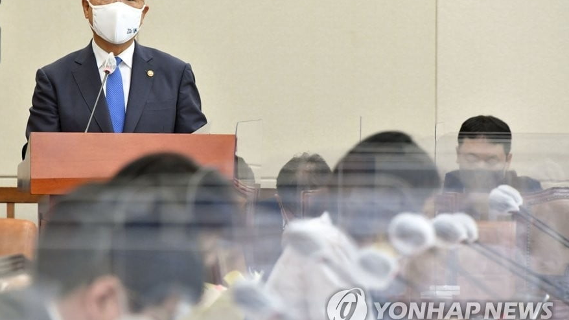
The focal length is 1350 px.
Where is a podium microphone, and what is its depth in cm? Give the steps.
Pixel: (106, 72)
Endpoints: (85, 132), (113, 53)
Size in pixels = sqrt((113 - 85)**2 + (132 - 53)**2) = 84 px
True size ~ 21.0 cm
Depth = focal length * true size / size in pixels = 1350 * 21.0 / 84 = 337.5 cm
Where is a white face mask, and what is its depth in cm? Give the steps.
Pixel: (116, 21)
Endpoints: (92, 19), (139, 24)
Size in pixels = sqrt((139 - 92)**2 + (24 - 19)**2) = 47 px
True size ~ 13.3 cm
Depth = focal length * true size / size in pixels = 1350 * 13.3 / 47 = 382.0 cm
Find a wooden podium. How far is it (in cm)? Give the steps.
Pixel: (109, 156)
Endpoints: (19, 166), (234, 144)
Size in pixels = sqrt((234 - 19)**2 + (166 - 144)**2) = 216 px
True size ~ 47.6 cm
Depth = focal length * true size / size in pixels = 1350 * 47.6 / 216 = 297.5 cm
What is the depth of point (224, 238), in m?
2.231
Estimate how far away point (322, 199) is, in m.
2.379
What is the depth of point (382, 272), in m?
2.319
